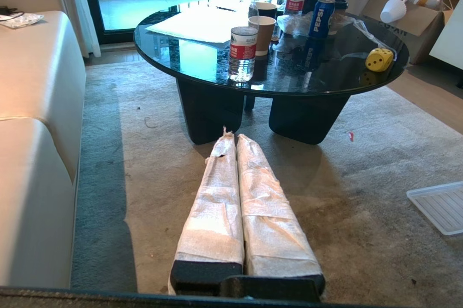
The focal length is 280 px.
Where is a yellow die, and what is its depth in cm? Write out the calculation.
Pixel: (380, 59)
Edge pixels: (367, 56), (391, 63)
Size in pixels = √((391 - 367)² + (63 - 56)²) = 25 px
Actual size ≈ 6.6 cm
Depth = focal length · actual size / size in pixels = 280 · 6.6 / 25 = 73.9 cm
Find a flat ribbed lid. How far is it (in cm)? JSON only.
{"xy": [446, 206], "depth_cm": 97.8}
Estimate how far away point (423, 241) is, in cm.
88.1
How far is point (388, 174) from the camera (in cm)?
109.4
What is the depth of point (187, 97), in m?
1.017
